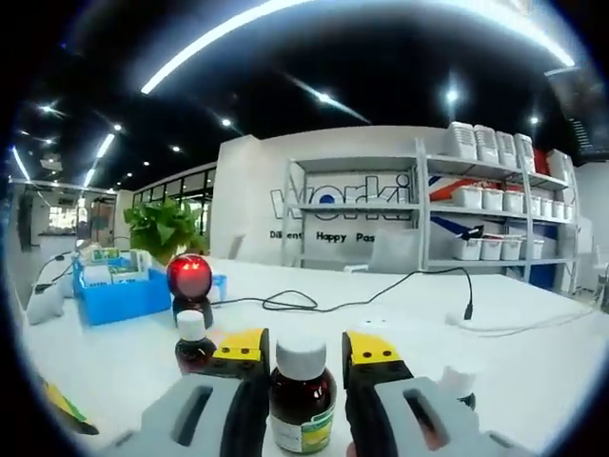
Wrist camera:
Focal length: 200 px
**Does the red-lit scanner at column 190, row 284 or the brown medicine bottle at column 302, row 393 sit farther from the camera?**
The red-lit scanner.

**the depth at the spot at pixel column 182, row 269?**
~285 millimeters.

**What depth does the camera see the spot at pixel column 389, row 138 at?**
~2446 millimeters.

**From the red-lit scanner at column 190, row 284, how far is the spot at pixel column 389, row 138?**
~2879 millimeters.

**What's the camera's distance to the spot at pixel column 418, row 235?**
~1698 millimeters.

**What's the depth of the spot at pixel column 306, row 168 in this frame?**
~2521 millimeters.

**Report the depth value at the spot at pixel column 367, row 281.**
~766 millimeters.

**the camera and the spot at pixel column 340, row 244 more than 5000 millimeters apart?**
No.

